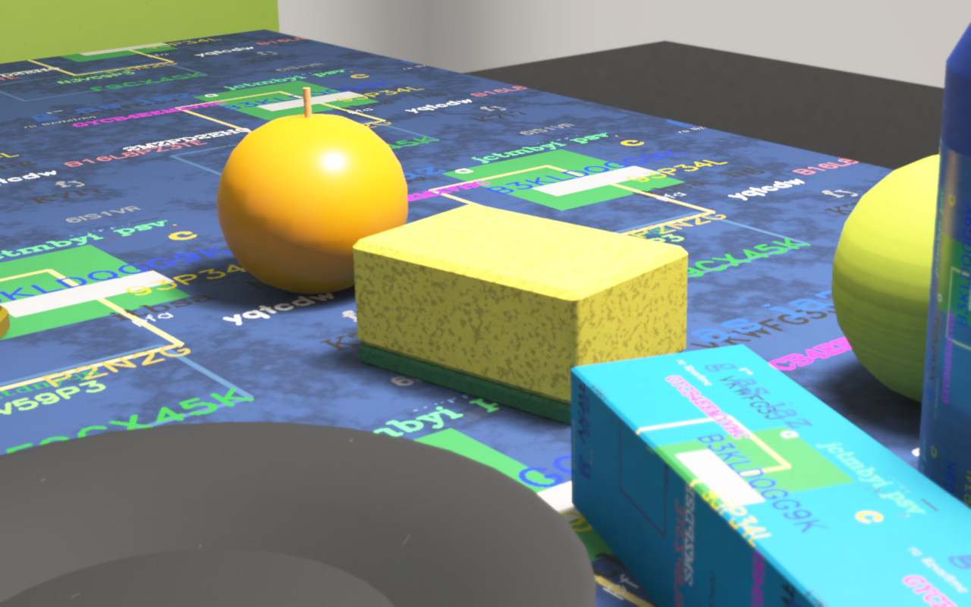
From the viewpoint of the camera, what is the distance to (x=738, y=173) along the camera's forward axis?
2.363ft

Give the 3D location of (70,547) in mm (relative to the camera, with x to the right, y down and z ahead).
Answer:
(-96, 56, 373)

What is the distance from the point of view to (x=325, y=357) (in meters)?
0.508

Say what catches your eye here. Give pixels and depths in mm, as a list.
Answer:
- sponge (514, 303): 452 mm

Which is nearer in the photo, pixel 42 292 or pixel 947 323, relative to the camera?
pixel 947 323

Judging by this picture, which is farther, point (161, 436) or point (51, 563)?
point (161, 436)

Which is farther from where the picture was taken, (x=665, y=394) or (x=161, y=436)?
(x=161, y=436)

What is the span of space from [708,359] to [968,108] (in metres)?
0.096

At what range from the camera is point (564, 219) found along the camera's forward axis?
654 mm

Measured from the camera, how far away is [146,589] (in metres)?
0.359

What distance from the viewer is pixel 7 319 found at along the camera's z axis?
53.6cm

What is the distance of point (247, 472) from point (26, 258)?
0.857ft

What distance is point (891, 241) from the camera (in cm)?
43.0

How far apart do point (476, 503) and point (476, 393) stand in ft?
0.347

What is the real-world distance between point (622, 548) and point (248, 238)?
22.0 cm

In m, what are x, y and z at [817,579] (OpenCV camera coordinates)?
(0.059, 0.049, 0.288)

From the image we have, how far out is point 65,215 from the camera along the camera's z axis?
678 millimetres

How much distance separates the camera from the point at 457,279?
465 mm
